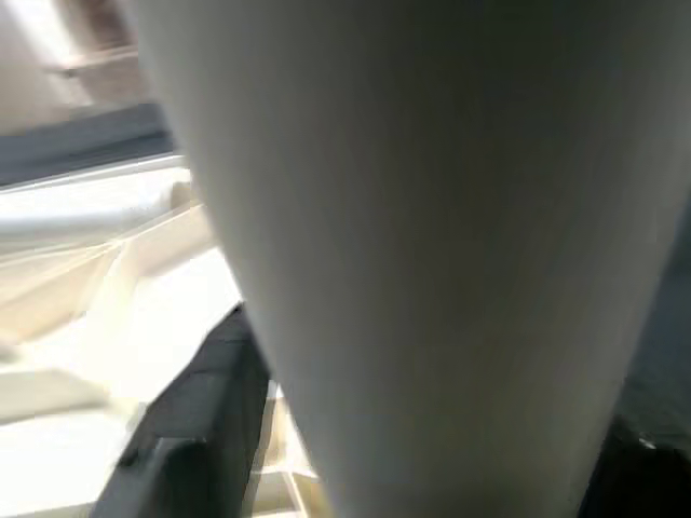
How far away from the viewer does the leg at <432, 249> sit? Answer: Approximately 4.3 centimeters
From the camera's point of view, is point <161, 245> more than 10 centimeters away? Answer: Yes
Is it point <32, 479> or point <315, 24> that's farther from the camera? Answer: Point <32, 479>
